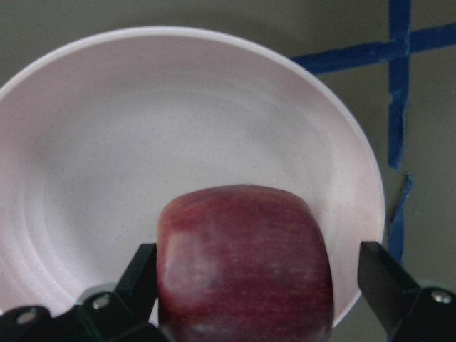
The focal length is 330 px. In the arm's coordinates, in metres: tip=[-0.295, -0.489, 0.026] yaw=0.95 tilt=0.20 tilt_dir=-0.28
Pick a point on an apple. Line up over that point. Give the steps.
Apple: at (244, 272)
Spot straight below the gripper: (257, 250)
Gap right in the picture ≈ -0.010 m
Gap up in the picture ≈ 0.020 m, ignoring height (the point only appears below the landing spot because of the viewpoint)
Picture right, in the arm's axes = (cos(yaw), sin(yaw)) = (cos(0.95), sin(0.95)) = (0.582, 0.813)
Picture up, in the arm's axes = (-sin(yaw), cos(yaw)) = (-0.813, 0.582)
Move = gap right × picture right + gap up × picture up = -0.010 × (0.582, 0.813) + 0.020 × (-0.813, 0.582) = (-0.022, 0.004) m
Target = tip + move = (-0.295, -0.489) + (-0.022, 0.004) = (-0.317, -0.485) m
Length of the move = √((-0.022)² + 0.004²) = 0.022 m
Lined up before moving (within 0.02 m)? 0.022 ≥ 0.02, so no
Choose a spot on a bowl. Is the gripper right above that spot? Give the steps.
Bowl: at (129, 119)
Spot straight below the gripper: (257, 250)
Gap right in the picture ≈ -0.058 m
Gap up in the picture ≈ 0.061 m
Picture right, in the arm's axes = (cos(yaw), sin(yaw)) = (cos(0.95), sin(0.95)) = (0.582, 0.813)
Picture up, in the arm's axes = (-sin(yaw), cos(yaw)) = (-0.813, 0.582)
Move = gap right × picture right + gap up × picture up = -0.058 × (0.582, 0.813) + 0.061 × (-0.813, 0.582) = (-0.083, -0.012) m
Target = tip + move = (-0.295, -0.489) + (-0.083, -0.012) = (-0.378, -0.501) m
Length of the move = √((-0.083)² + (-0.012)²) = 0.084 m
Lined up (within 0.02 m)? 0.084 ≥ 0.02, so no
